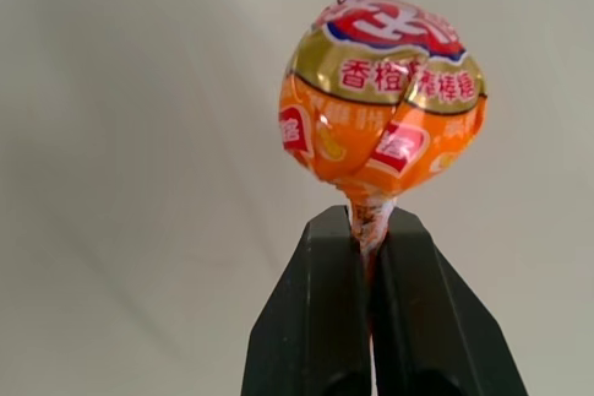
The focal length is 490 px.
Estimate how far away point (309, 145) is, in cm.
7.2
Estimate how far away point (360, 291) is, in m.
0.069
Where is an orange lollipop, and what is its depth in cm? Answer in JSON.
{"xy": [385, 96], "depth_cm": 6.8}
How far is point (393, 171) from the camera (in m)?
0.070
